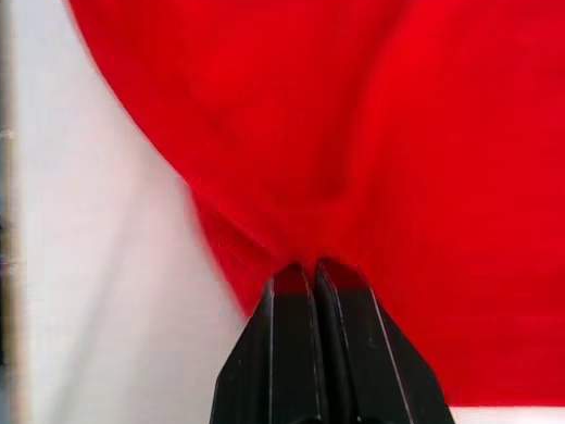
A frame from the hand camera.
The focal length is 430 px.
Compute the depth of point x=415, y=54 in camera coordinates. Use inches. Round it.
About 7 inches from the camera.
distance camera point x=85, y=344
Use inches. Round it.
I'd estimate 7 inches.
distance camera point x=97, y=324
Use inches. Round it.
About 7 inches.
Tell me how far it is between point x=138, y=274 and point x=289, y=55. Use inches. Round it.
Approximately 4 inches.
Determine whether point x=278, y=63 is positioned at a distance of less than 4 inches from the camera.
no
